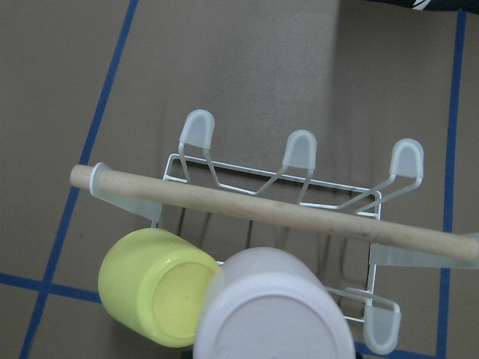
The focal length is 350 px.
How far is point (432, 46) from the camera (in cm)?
41.7
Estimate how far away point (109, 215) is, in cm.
36.5
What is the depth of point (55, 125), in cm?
38.8
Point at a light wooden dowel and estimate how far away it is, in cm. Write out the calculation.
Location: (193, 197)
Endpoints: (287, 226), (291, 204)
Span in pixels = sqrt((291 - 287)**2 + (226 - 204)**2) = 22 px
Real span ~ 1.3 cm
Distance = focal length * real span / span in pixels = 350 * 1.3 / 22 = 20.7 cm
